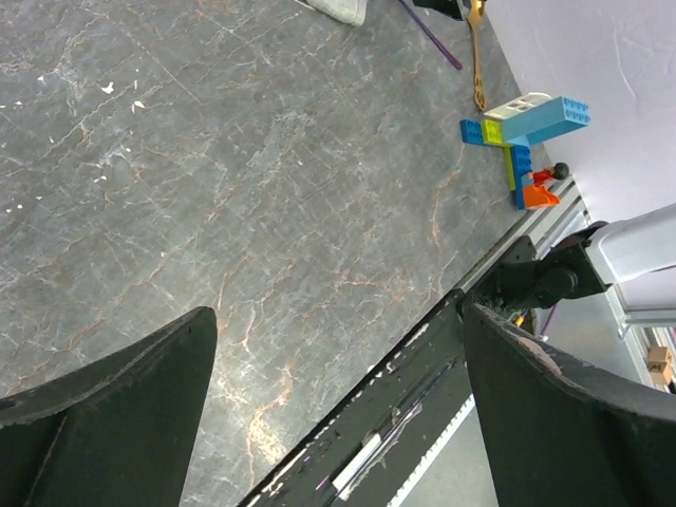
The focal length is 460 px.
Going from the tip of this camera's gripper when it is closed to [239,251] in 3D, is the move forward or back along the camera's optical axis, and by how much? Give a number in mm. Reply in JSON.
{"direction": "forward", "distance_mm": 269}

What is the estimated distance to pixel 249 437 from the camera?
398 mm

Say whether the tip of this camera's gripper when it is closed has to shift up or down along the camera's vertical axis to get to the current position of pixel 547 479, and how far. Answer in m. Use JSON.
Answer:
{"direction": "down", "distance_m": 0.024}

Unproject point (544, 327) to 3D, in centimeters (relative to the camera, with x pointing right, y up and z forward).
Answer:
(31.0, -11.2, 67.9)

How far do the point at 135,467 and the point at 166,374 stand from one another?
0.82 inches

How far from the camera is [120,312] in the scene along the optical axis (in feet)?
1.160

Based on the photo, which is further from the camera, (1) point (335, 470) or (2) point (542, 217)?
(2) point (542, 217)

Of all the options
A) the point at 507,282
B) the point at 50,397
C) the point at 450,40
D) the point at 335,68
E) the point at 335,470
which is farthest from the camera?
the point at 450,40

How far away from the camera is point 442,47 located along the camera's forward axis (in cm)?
63.9

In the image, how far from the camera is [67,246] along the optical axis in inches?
13.35

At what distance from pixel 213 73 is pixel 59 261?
217mm

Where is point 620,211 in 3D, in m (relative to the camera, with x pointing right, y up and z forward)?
(0.485, 0.072, 0.774)

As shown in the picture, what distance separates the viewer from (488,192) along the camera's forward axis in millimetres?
653

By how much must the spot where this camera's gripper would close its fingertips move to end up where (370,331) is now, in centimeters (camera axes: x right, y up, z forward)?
(3.5, -6.5, 34.3)

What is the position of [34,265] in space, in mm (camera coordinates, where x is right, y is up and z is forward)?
(-217, -9, 325)

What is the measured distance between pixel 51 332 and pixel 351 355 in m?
0.268

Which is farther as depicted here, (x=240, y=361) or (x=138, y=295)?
(x=240, y=361)

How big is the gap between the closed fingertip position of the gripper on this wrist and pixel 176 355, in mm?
54

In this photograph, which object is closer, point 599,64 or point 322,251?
point 322,251

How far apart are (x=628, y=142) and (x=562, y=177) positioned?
0.611ft

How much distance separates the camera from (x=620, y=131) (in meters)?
0.711

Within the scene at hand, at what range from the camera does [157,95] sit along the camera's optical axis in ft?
1.296

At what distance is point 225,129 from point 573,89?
0.586m

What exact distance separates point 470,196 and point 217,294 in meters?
0.384

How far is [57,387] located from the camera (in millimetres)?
84

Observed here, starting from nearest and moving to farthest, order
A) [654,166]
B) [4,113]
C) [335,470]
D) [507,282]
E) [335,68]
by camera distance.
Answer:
[4,113]
[335,470]
[335,68]
[507,282]
[654,166]

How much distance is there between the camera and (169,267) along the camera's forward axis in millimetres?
380
